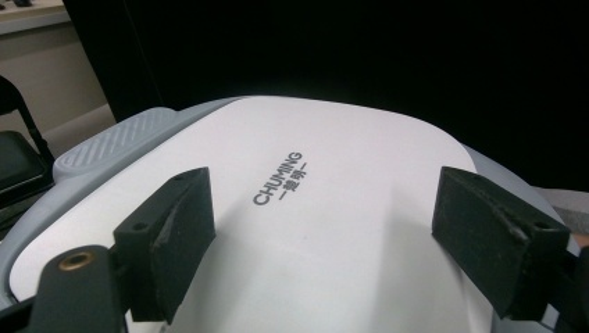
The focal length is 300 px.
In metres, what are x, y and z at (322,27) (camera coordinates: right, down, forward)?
(0.100, -0.498, 1.070)

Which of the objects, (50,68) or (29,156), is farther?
(50,68)

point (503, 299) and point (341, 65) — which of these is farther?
point (341, 65)

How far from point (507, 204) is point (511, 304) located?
0.076ft

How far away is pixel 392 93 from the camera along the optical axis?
108.7 centimetres

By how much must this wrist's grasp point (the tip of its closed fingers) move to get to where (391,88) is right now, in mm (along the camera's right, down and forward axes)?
(335, -290, 965)

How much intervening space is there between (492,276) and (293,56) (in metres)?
1.198

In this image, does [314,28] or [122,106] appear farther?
[122,106]

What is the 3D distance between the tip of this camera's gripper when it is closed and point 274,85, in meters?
1.237

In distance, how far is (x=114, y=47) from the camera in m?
1.257

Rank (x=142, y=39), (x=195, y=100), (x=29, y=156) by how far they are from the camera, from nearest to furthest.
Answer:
1. (x=29, y=156)
2. (x=142, y=39)
3. (x=195, y=100)

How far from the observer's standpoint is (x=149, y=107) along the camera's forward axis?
1.492m

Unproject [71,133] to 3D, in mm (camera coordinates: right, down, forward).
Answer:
(-1144, -169, 1533)

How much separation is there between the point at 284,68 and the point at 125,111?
2.571 ft

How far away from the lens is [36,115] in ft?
4.482

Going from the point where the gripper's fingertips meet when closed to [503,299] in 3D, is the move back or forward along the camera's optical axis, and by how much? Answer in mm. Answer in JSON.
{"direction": "back", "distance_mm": 43}

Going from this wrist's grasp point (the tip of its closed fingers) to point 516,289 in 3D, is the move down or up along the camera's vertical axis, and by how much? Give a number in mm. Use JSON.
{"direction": "down", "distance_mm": 20}

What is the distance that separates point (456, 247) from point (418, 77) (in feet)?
3.459

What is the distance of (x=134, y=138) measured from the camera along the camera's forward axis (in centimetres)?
15.3

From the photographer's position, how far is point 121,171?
0.430ft

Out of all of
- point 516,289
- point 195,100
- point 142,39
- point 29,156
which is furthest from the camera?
point 195,100

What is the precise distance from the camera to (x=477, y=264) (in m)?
0.080

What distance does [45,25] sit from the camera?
1298mm

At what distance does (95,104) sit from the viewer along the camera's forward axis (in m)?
1.603

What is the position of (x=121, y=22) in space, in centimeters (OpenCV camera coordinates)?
(-71.9, -59.8, 124.2)

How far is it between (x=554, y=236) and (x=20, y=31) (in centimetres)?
174.9

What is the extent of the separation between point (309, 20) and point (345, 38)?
14.8 cm
